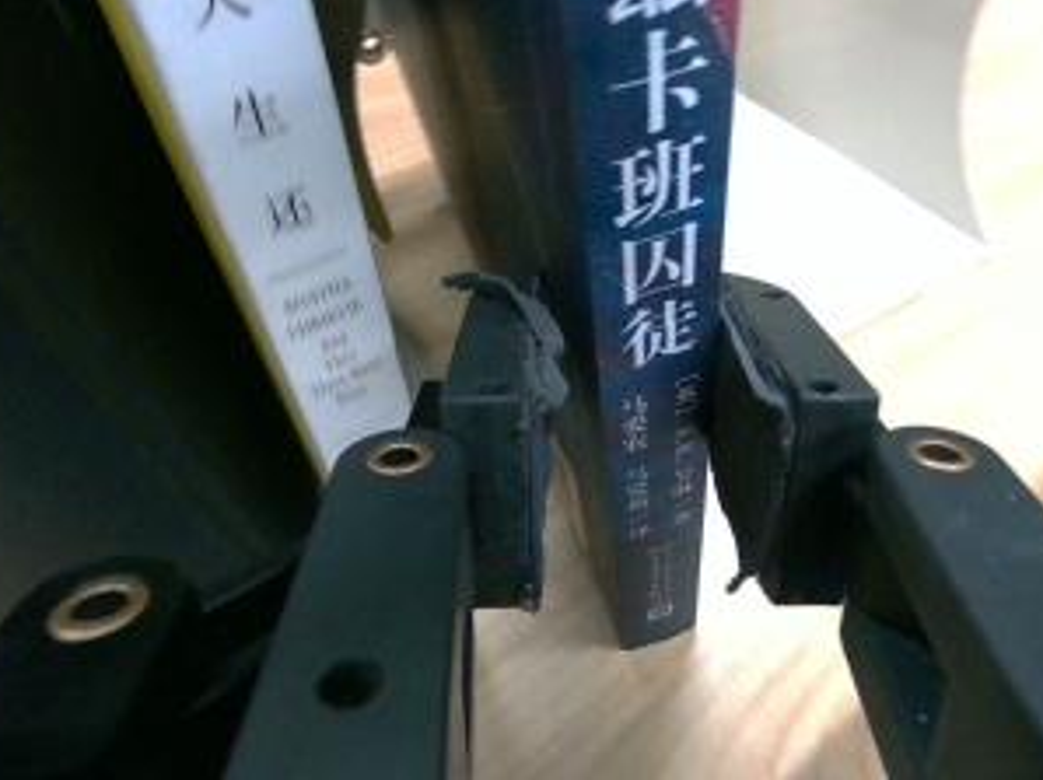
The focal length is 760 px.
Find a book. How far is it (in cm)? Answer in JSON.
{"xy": [208, 1], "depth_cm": 5.9}
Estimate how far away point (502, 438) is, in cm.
8.1
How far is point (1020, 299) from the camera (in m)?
0.209
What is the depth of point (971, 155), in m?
0.257
